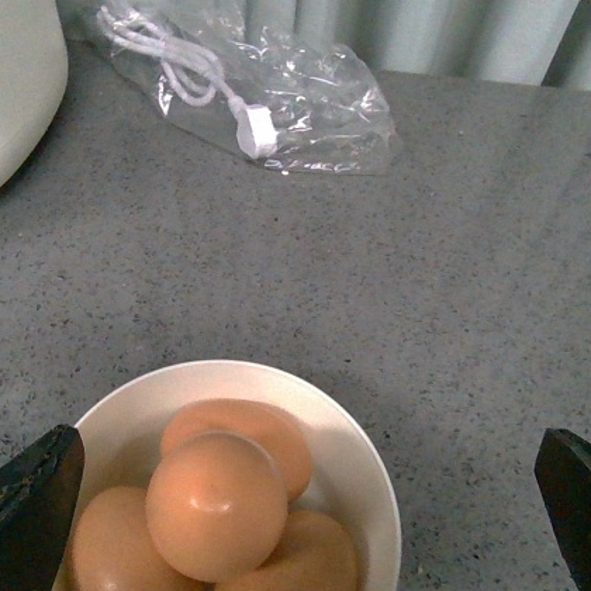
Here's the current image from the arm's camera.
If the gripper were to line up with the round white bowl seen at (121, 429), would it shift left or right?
left
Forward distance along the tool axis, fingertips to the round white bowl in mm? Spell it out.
eighty-two millimetres
